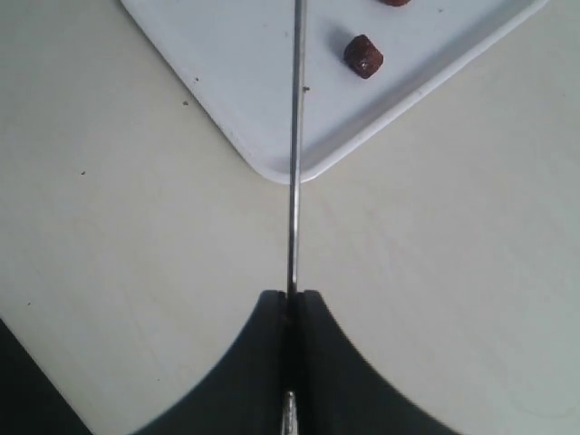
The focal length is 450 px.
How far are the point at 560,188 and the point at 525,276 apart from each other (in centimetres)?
6.5

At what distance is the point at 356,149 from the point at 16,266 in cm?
22.1

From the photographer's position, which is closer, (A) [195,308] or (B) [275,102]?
(A) [195,308]

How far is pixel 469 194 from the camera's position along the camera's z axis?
293 millimetres

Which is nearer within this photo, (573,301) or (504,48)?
(573,301)

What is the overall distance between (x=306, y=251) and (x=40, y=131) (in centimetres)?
18.5

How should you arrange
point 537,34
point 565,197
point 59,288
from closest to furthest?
1. point 59,288
2. point 565,197
3. point 537,34

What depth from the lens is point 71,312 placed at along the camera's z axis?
266mm

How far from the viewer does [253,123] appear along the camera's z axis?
0.29m

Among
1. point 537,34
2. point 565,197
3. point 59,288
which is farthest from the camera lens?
point 537,34

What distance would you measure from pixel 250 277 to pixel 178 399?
0.262 ft

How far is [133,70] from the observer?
11.66 inches

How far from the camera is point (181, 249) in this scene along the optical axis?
10.87 inches

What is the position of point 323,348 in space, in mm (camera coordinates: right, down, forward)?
(7, 29, 87)

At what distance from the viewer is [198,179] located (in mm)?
285

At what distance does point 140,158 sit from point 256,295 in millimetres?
114

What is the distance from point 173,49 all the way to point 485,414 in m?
0.30

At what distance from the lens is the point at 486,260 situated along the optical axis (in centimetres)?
28.5

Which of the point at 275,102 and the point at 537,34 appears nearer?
the point at 275,102

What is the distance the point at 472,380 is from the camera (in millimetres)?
271

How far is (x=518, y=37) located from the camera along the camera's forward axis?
1.040ft

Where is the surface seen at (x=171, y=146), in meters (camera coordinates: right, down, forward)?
(-0.075, -0.034, 0.288)

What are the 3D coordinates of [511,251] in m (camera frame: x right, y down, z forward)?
(0.142, 0.033, 0.287)
